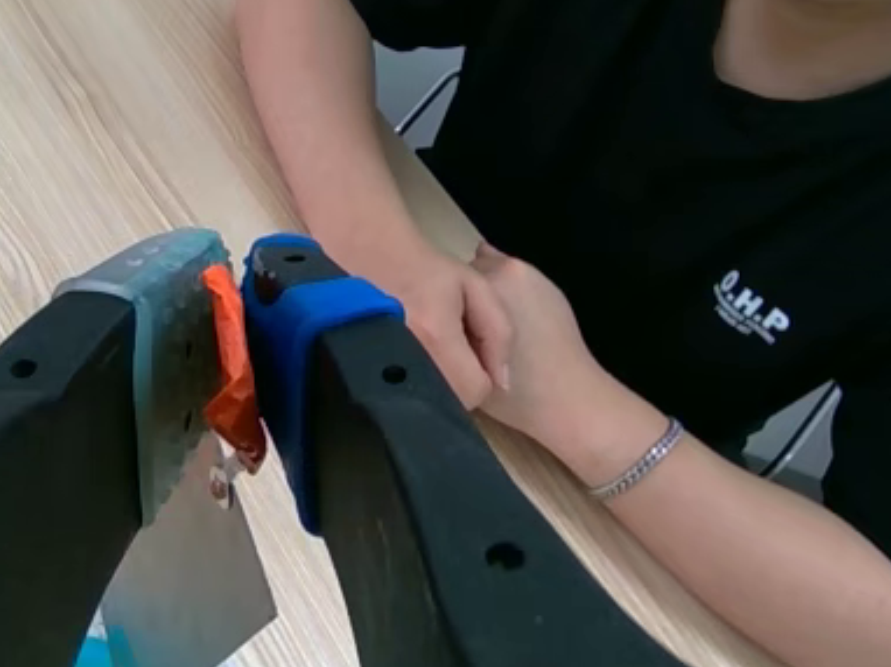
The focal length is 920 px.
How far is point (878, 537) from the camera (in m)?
0.502
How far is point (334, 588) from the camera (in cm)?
44.1
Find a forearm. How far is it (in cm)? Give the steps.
Location: (302, 36)
Edge pixels: (259, 112), (373, 78)
Size in pixels = sqrt((373 - 259)^2 + (112 - 78)^2) = 119 px
Real size ≈ 7.8 cm
Distance = focal length * real size / size in pixels = 920 * 7.8 / 119 = 60.3 cm
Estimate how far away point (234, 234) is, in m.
0.556
